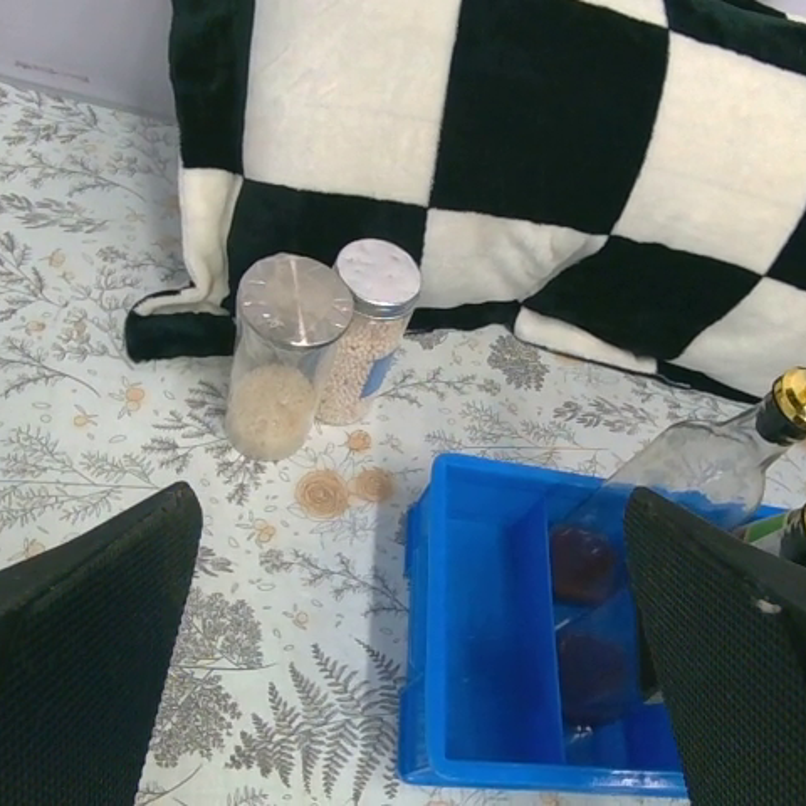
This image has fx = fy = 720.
Measure the sideways offset of the grey-lidded jar near (378,272) from the jaws. No need to be exact. Tell me briefly. Answer: Approximately 28 mm to the left.
In a straight line, how far is the blue tray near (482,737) from the fingertips? No need to be exact. Answer in a sentence. Answer: It's 382 mm.
By how much should the gripper move forward to bring its tips level with the grey-lidded jar near (378,272)? No need to be exact. Tell me briefly. Answer: Approx. 284 mm.
